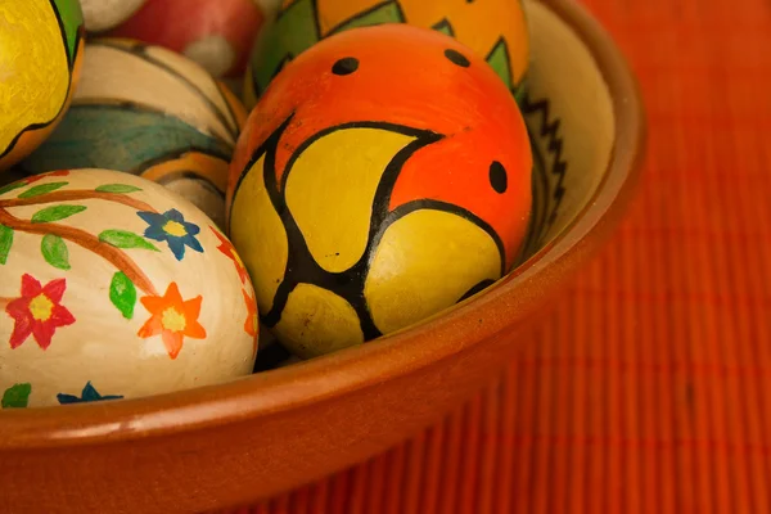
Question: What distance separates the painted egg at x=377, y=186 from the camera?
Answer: 21.2 cm.

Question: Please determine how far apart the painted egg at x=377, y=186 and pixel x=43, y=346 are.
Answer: 5.4 cm.

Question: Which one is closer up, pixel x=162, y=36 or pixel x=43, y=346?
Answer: Pixel x=43, y=346.

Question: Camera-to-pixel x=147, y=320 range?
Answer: 19.7 cm.

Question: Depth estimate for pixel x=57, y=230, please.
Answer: 19.9 cm.

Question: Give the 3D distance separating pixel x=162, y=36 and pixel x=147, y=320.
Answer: 8.7 cm.

